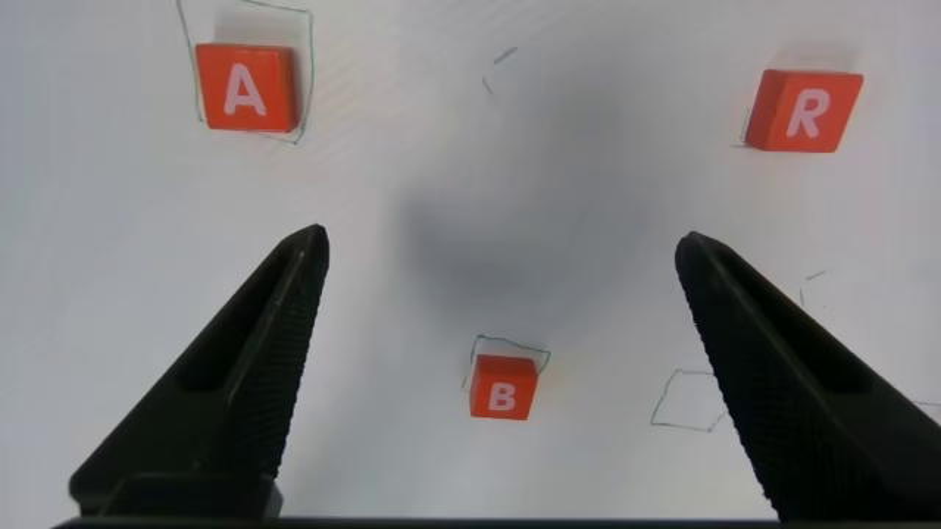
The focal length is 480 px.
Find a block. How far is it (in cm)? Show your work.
Location: (804, 100)
Edge pixels: (802, 150), (805, 71)
Size in the image = √((805 − 802)² + (150 − 71)²) = 79 px
True size ≈ 3.0 cm
Distance = focal length × true size / size in the image = 480 × 3.0 / 79 = 18.2 cm
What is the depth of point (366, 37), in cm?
17.8
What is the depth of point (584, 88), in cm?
18.8
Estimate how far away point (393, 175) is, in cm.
20.2
